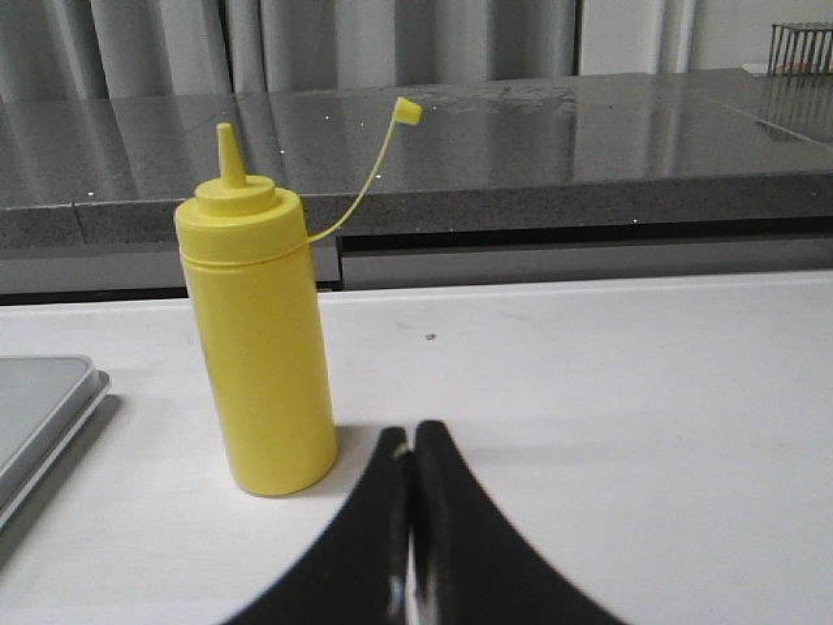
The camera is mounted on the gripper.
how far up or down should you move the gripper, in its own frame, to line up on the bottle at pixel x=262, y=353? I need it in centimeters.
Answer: 6.8cm down.
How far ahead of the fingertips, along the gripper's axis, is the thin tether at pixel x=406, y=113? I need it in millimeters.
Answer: Approx. 203mm.
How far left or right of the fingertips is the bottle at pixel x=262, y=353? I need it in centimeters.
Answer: 7.9cm to the left.
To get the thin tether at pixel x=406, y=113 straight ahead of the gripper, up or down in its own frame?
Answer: Up.
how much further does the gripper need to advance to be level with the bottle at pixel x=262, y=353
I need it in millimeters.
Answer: Approx. 192mm.
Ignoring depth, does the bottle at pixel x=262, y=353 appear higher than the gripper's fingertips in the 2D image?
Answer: Yes.
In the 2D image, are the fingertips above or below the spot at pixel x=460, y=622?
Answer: Above.
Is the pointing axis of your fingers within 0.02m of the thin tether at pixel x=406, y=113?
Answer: No.
